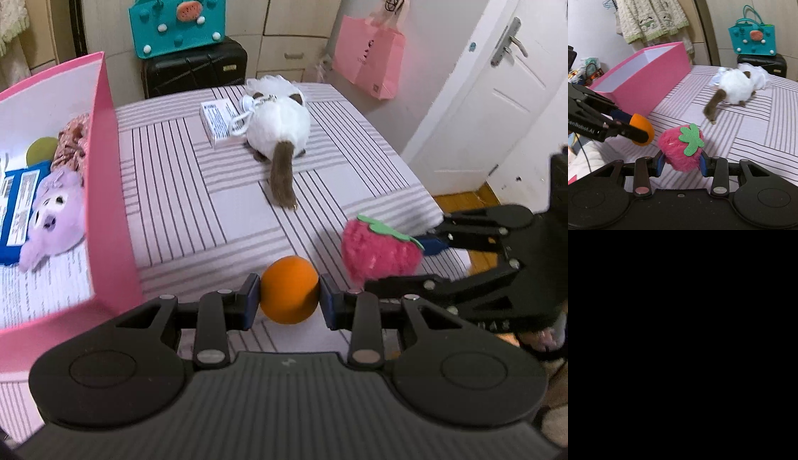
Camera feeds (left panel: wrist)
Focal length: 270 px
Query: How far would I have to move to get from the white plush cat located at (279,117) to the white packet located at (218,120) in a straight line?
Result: 84 mm
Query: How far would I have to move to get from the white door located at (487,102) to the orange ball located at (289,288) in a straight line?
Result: 1089 mm
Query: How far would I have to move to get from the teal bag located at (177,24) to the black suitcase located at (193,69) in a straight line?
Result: 164 mm
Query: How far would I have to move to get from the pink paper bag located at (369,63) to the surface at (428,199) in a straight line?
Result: 720 mm
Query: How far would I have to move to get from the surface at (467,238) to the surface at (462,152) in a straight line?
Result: 1109 mm
